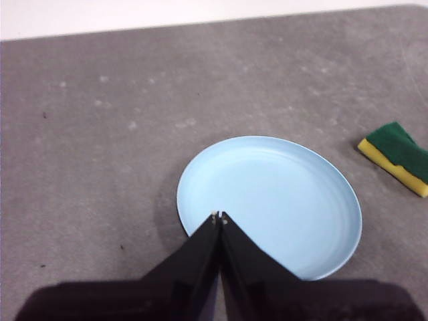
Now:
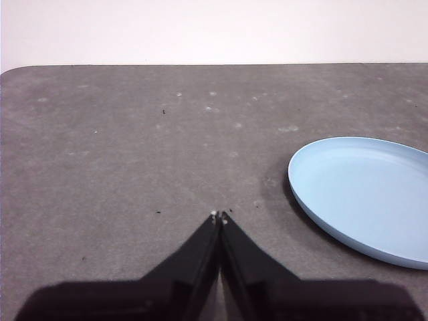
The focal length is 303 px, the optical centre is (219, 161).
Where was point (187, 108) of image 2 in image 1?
[73, 106]
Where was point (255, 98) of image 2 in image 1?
[152, 81]
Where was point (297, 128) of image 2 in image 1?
[195, 121]
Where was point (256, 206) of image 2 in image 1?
[148, 235]
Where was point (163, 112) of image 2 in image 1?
[44, 115]
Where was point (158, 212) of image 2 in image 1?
[43, 266]
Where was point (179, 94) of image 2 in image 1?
[63, 85]
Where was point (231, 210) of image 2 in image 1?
[121, 246]
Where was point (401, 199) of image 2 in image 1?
[281, 203]
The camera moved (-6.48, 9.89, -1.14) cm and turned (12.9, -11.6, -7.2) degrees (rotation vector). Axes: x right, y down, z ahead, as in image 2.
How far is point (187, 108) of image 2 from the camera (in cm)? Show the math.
Match in image 1: (73, 106)
Lens distortion: small
Without the rotation = (73, 106) rotated by (-12.9, 11.6, 7.2) degrees = (148, 164)
Disparity in y = 164 - 108 = 56 px
Pixels from centre = 164 - 161 = 3 px
Depth = (focal length · move down - pixels from centre · move ahead) / disparity = (303 · 9.89 - 3 · (-1.14)) / 56 = (2996.67 - (-3.42)) / 56 = 3000.09 / 56 = 53.6 cm
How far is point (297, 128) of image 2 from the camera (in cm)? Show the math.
Match in image 1: (195, 121)
Lens distortion: small
Without the rotation = (195, 121) rotated by (-12.9, 11.6, 7.2) degrees = (258, 191)
Disparity in y = 191 - 128 = 63 px
Pixels from centre = 191 - 161 = 30 px
Depth = (focal length · move down - pixels from centre · move ahead) / disparity = (303 · 9.89 - 30 · (-1.14)) / 63 = (2996.67 - (-34.2)) / 63 = 3030.87 / 63 = 48.1 cm
